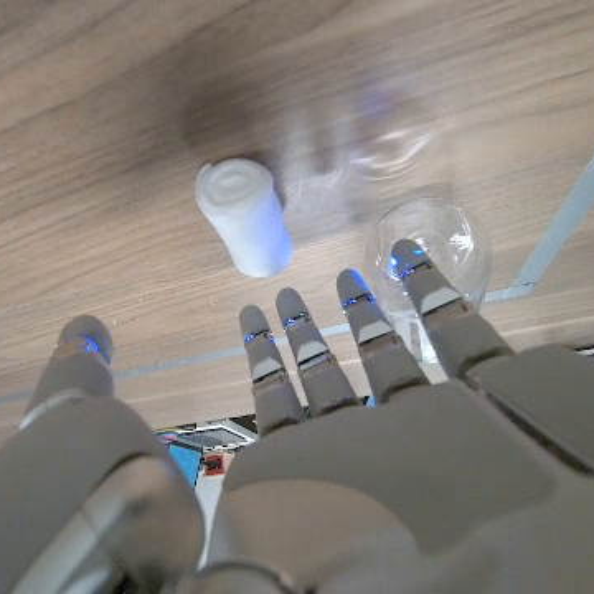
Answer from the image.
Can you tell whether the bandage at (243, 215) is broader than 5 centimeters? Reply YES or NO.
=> NO.
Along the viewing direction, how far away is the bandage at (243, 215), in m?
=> 0.158 meters.
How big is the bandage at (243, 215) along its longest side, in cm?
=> 5.7 centimeters.
